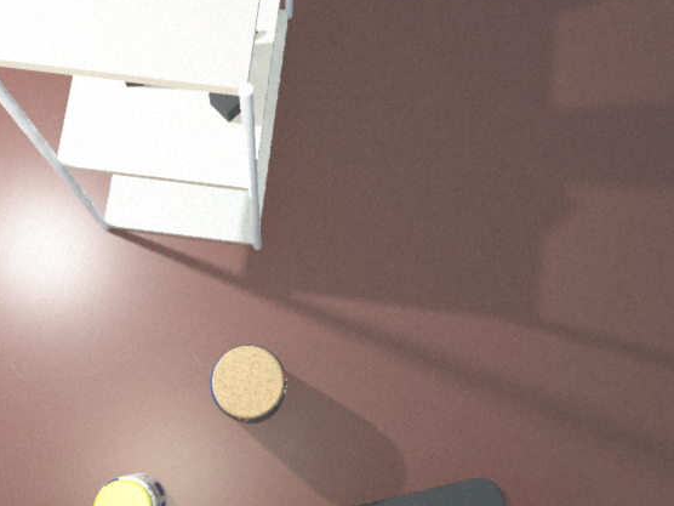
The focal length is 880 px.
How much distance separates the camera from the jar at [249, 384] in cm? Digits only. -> 90.1
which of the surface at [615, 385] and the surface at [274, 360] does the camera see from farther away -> surface at [615, 385]
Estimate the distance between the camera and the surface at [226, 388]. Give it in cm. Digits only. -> 89.8
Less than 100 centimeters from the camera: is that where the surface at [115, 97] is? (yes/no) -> Yes
